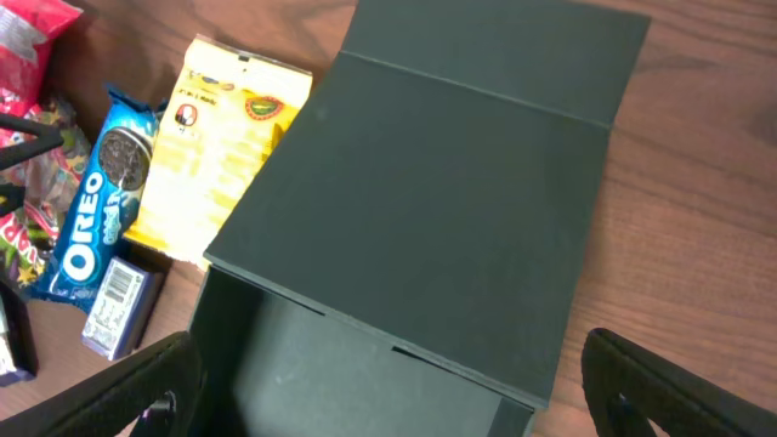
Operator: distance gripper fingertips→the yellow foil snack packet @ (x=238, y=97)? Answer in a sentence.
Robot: The yellow foil snack packet @ (x=238, y=97) sits 25.5cm from the gripper's fingertips.
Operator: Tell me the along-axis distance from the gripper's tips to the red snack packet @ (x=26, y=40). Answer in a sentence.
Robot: Counting only the direction the gripper points, the red snack packet @ (x=26, y=40) is ahead of the jaw tips by 28.6cm.
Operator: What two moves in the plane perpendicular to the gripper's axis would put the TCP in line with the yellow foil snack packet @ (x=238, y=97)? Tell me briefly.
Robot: Move the gripper 11.0cm left and 3.1cm up.
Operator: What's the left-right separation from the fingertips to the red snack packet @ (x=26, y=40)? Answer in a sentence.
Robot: The lateral shift required before the jaws line up with the red snack packet @ (x=26, y=40) is 30.3cm left.
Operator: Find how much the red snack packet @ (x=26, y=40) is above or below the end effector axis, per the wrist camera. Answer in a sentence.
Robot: Relative to where the jaws point in the wrist view, the red snack packet @ (x=26, y=40) is 6.9cm up.
